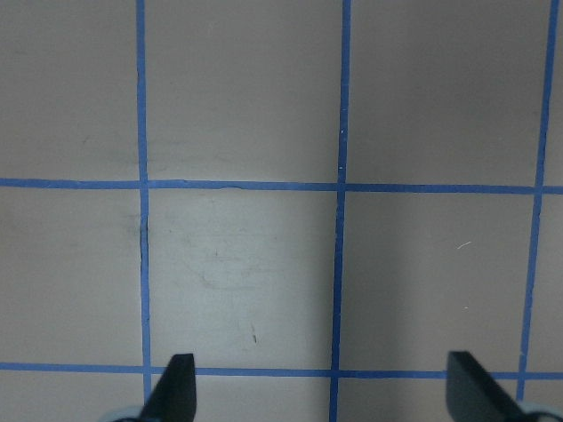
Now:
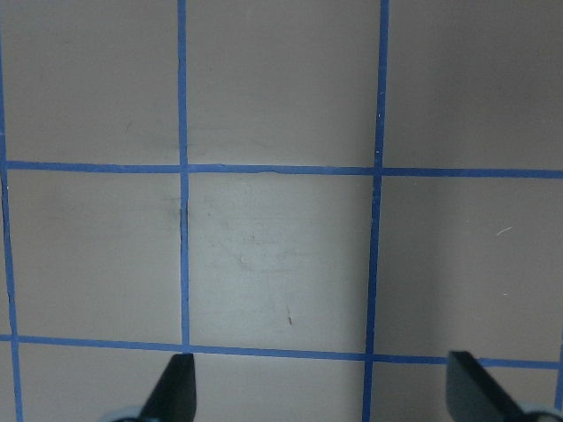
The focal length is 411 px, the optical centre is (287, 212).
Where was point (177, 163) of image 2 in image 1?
[136, 178]
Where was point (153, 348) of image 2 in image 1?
[112, 371]
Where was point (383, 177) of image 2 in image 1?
[347, 193]
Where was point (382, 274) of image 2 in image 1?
[346, 289]
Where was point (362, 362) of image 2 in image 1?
[328, 379]
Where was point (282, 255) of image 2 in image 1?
[246, 272]
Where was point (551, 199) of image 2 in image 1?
[509, 214]
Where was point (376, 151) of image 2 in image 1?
[339, 167]
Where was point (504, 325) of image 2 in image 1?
[466, 338]
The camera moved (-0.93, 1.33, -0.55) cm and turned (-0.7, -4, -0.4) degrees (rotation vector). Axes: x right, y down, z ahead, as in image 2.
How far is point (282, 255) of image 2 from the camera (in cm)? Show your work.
In image 1: (246, 272)
Lens distortion: small
With the camera's turn undone = (246, 272) rotated by (0.7, 4, 0.4) degrees = (274, 266)
Disparity in y = 266 - 255 = 11 px
Pixels from centre = 266 - 212 = 54 px
Depth = (focal length × move down - pixels from centre × move ahead) / disparity = (411 × 1.33 - 54 × (-0.55)) / 11 = (546.63 - (-29.7)) / 11 = 576.33 / 11 = 52.4 cm
